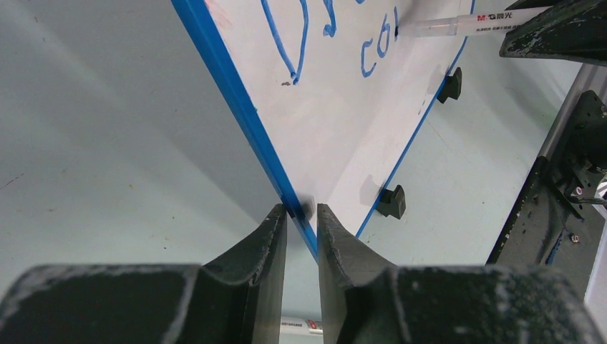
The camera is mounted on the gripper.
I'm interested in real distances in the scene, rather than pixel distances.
The Euclidean distance from the spot at pixel (46, 132) to the spot at pixel (202, 35) measures 17.8 centimetres.
The camera sees the spot at pixel (202, 35) at a depth of 7.3 centimetres.
Measured from the camera, the spot at pixel (246, 147) is 23.5 centimetres away.
Between the spot at pixel (311, 284) and the spot at pixel (354, 279), the lens is nearest to the spot at pixel (354, 279).
The distance between the lens and the spot at pixel (565, 148) is 38.4 centimetres.
From where the picture was taken, the spot at pixel (46, 132) is about 18.9 centimetres away.
The distance between the lens and the spot at pixel (376, 69) is 16.3 centimetres.
